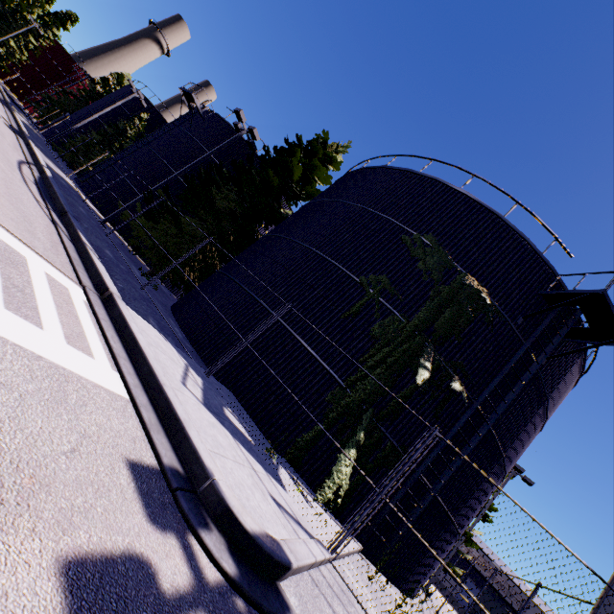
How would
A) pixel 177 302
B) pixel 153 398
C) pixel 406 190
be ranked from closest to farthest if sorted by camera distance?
pixel 153 398 → pixel 406 190 → pixel 177 302

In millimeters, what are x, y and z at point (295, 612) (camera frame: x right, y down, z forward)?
(-127, 3229, 3244)

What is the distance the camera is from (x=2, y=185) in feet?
19.9

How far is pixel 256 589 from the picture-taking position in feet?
9.64

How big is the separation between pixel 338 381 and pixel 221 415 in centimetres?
471

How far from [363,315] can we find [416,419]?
12.6ft

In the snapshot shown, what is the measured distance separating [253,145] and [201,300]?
11.6 m

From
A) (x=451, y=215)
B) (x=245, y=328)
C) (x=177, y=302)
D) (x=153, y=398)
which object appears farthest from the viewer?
(x=177, y=302)

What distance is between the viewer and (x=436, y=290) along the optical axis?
36.1ft

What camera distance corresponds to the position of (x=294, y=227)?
14625mm

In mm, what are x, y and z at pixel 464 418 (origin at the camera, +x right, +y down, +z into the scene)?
(5201, 3683, 10117)

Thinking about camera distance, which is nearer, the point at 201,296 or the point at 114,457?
the point at 114,457

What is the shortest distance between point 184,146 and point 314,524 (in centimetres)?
2682

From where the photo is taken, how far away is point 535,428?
42.8 ft

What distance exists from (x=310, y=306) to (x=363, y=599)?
7.75 meters

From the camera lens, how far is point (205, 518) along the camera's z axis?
10.2ft

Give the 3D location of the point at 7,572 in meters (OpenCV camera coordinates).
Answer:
(-1.37, 1.21, 1.40)

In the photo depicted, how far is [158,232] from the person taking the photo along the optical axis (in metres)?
17.4

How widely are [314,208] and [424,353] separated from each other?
9.04 m

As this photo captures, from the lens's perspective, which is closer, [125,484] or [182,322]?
[125,484]

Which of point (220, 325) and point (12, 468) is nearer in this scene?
point (12, 468)

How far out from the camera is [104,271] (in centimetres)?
671

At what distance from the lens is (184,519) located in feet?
9.52
